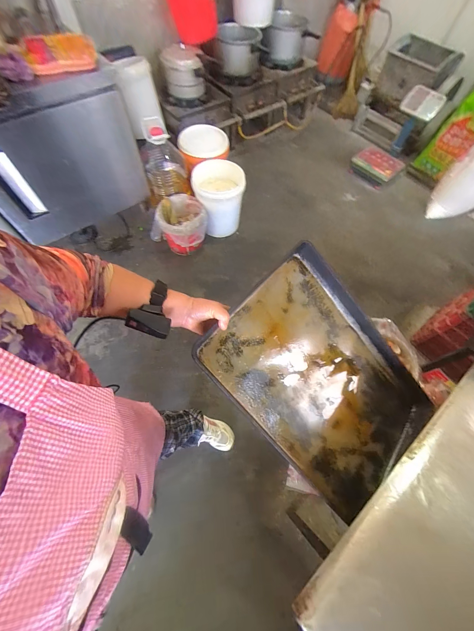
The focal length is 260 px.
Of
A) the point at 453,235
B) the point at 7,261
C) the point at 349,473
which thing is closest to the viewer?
the point at 7,261

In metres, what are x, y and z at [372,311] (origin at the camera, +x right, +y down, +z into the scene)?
(0.778, -0.024, 1.460)

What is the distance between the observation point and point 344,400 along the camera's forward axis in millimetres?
635

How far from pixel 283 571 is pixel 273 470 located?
12.79 inches

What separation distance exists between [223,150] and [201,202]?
50.2cm

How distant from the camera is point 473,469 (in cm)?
51.5

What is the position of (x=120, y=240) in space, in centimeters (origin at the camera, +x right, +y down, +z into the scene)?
(-77.6, -50.4, 170.3)

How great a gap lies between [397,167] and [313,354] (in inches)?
88.94

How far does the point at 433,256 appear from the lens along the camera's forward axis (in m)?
1.812

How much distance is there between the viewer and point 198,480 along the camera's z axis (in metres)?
1.115

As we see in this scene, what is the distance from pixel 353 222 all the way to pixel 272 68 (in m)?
1.323

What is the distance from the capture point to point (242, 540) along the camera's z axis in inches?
40.24

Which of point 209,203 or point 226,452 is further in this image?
point 209,203

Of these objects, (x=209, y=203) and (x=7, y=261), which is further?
(x=209, y=203)

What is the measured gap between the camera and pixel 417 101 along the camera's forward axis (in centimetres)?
181.5

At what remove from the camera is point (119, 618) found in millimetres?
880

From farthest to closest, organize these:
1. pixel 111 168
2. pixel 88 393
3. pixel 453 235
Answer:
pixel 453 235 > pixel 111 168 > pixel 88 393

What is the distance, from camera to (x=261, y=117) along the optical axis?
199.5 centimetres

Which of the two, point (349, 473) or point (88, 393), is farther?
point (349, 473)

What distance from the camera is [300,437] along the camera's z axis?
0.564 m

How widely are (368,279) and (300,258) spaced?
120.7 centimetres

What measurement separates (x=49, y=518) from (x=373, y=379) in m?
0.706

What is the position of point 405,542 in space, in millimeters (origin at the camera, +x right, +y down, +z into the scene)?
(302, 407, 457)
